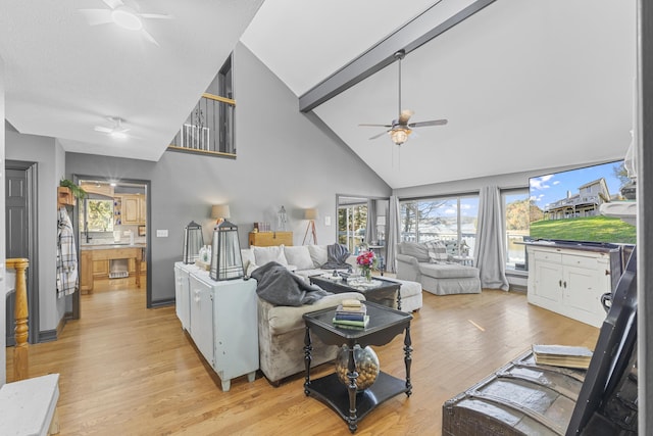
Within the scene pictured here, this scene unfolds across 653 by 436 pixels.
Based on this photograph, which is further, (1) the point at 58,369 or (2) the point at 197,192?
(2) the point at 197,192

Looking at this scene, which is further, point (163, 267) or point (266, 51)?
point (266, 51)

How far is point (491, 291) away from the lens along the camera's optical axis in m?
5.81

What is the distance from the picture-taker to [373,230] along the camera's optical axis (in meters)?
8.89

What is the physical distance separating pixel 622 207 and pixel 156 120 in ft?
11.3

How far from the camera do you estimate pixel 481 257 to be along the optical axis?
617 cm

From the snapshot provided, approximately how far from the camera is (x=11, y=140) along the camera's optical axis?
3279 mm

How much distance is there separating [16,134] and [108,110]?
1572 millimetres

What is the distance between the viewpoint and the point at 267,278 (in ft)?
8.06

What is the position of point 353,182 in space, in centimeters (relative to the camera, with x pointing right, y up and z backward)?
(67, 88, -746)

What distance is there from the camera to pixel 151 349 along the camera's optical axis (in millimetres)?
3180

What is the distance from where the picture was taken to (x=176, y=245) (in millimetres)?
5051

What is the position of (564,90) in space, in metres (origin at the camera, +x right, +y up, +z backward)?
(3.07, 1.64, -3.90)

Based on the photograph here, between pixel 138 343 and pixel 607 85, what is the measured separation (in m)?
6.22

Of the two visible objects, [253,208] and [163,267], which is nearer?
[163,267]

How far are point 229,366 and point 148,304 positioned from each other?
3.04m

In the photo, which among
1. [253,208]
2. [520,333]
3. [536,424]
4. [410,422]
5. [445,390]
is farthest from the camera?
[253,208]

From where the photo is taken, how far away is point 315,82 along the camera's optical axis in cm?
605

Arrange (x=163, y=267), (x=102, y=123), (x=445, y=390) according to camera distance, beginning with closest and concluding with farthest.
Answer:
(x=445, y=390) → (x=102, y=123) → (x=163, y=267)

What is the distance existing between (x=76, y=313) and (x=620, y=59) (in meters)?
7.41

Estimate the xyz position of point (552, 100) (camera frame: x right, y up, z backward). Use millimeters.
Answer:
(3064, 1591, -4098)

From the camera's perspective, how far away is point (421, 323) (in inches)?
156

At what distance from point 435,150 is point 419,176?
3.63 feet
